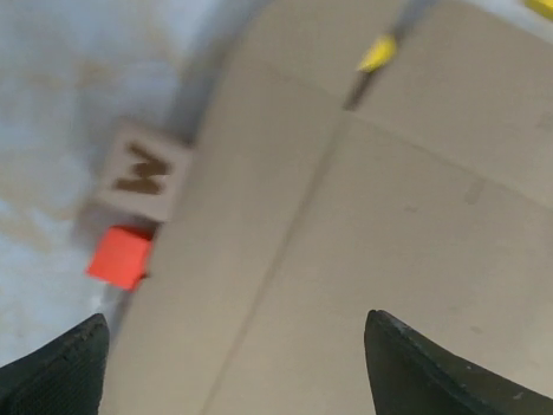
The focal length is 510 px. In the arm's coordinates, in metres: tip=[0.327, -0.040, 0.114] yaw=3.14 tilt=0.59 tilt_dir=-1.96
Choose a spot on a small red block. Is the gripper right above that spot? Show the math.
Small red block: at (118, 264)
Going straight down, the gripper lands at: (188, 232)
Offset right in the image ≈ -0.032 m
Offset up in the image ≈ -0.008 m
Image right, in the arm's axes = (cos(yaw), sin(yaw)) = (cos(3.14), sin(3.14)) = (-1.000, 0.002)
Image up, in the arm's axes = (-sin(yaw), cos(yaw)) = (-0.002, -1.000)
Move = offset right × image right + offset up × image up = -0.032 × (-1.000, 0.002) + (-0.008) × (-0.002, -1.000) = (0.032, 0.008) m
New position = tip + move = (0.327, -0.040) + (0.032, 0.008) = (0.359, -0.032) m
Length of the move = √(0.032² + 0.008²) = 0.033 m
Lined up (within 0.02 m)? 0.033 ≥ 0.02, so no
